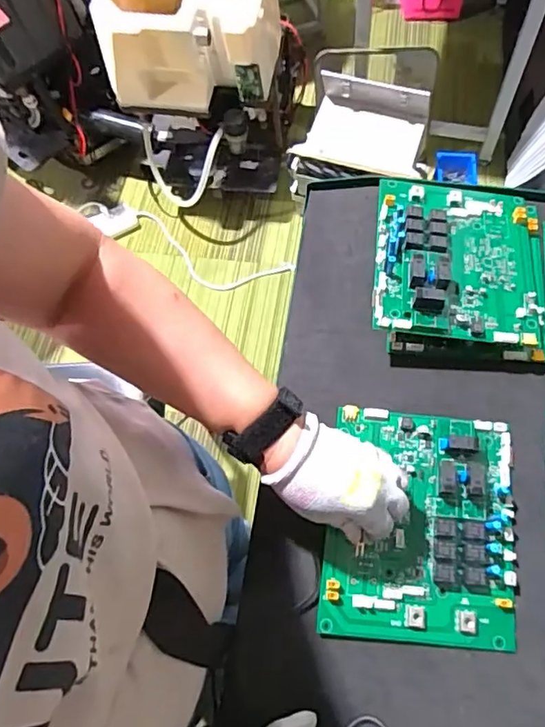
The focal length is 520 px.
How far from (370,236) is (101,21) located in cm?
104.0

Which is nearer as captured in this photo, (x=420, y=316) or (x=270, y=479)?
(x=270, y=479)

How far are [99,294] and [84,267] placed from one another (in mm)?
20

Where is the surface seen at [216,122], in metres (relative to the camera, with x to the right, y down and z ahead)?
(-0.134, -0.655, 1.449)

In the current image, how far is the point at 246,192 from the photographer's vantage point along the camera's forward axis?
1.61 metres

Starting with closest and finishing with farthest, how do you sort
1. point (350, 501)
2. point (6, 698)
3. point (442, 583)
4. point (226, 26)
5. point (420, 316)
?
1. point (6, 698)
2. point (350, 501)
3. point (442, 583)
4. point (420, 316)
5. point (226, 26)

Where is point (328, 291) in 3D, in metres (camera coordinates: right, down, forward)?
(0.068, -0.080, 0.574)

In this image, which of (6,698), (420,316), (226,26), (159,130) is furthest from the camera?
(159,130)

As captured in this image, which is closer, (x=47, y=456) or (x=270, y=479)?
(x=47, y=456)

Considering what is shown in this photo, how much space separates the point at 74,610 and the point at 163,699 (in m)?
0.17

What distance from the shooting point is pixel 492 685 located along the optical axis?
1.397ft

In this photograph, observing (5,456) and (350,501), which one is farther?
(350,501)

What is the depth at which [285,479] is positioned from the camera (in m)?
0.40

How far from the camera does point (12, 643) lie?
212 millimetres

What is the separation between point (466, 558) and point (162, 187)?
146.7cm

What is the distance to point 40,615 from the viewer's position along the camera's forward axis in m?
0.22

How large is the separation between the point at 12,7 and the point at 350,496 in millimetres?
1532

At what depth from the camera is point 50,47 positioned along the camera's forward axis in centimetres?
146.2

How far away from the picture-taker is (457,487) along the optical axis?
47.3 centimetres

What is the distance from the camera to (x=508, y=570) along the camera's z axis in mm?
450

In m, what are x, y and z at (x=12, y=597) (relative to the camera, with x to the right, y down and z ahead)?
(-0.093, 0.087, 0.212)

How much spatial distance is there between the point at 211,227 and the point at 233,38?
566 mm

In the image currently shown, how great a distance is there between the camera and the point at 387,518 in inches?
16.31
